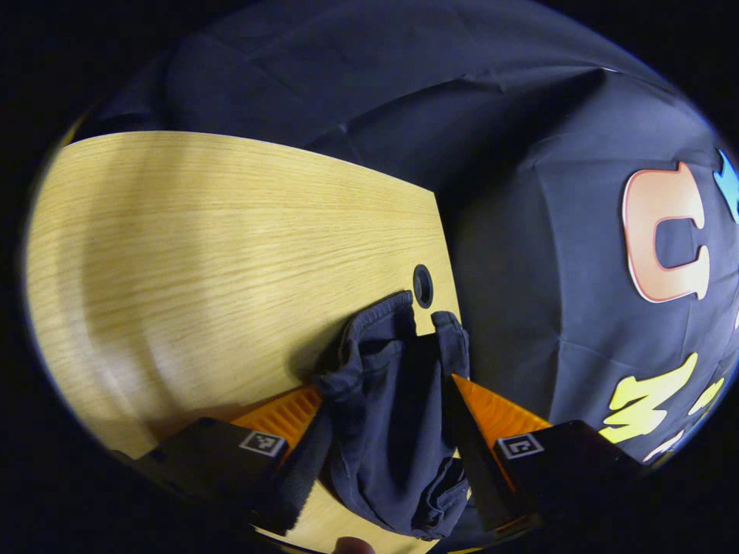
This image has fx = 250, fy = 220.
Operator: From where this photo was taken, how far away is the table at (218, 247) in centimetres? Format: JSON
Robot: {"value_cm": 9.6}
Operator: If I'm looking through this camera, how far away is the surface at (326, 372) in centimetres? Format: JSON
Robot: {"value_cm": 13.5}
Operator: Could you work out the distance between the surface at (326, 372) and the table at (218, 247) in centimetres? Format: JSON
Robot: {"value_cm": 9.7}
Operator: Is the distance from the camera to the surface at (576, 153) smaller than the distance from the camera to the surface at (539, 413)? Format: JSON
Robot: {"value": true}
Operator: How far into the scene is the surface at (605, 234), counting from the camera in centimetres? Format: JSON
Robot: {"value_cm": 24.7}
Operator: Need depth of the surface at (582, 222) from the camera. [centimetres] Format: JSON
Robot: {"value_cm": 26.6}
